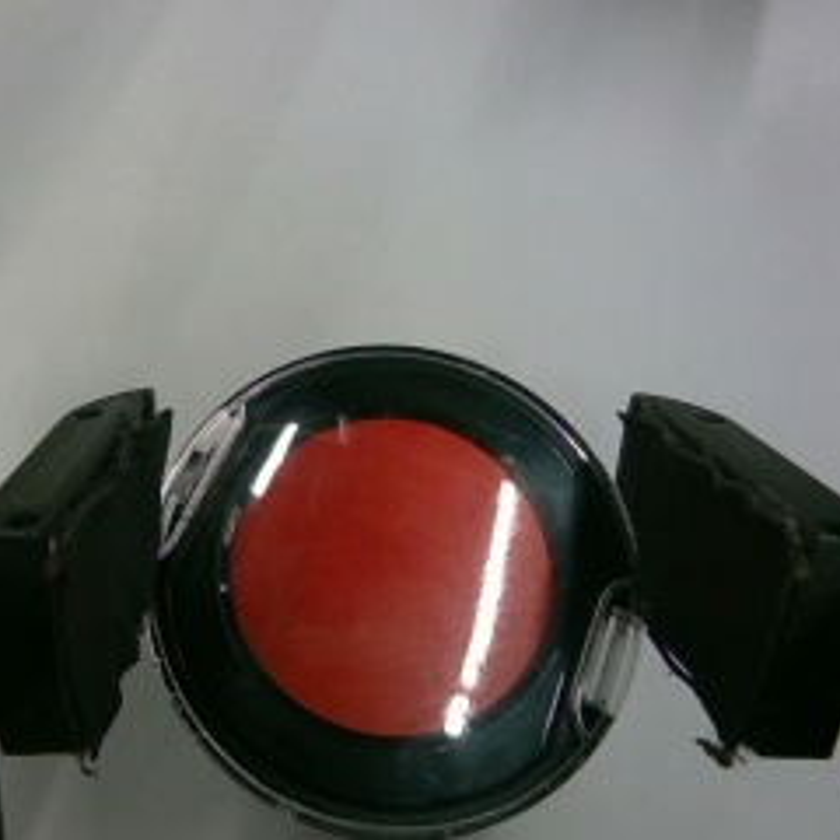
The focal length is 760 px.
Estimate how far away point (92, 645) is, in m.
0.07
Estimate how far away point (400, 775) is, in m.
0.07
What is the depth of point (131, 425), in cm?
9.2
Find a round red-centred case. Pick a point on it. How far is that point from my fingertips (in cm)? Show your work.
Where the fingertips would meet: pixel (383, 470), depth ≈ 11.4 cm
Round red-centred case: pixel (390, 593), depth ≈ 8.1 cm
Forward = object depth - fingertip depth = 8.1 - 11.4 = -3.3 cm
Right of the fingertips ≈ -0.2 cm
Down from the fingertips ≈ 1.1 cm
Straight-line distance = √(forward² + right² + down²) = √((-3.3)² + (-0.2)² + 1.1²) = 3.5 cm
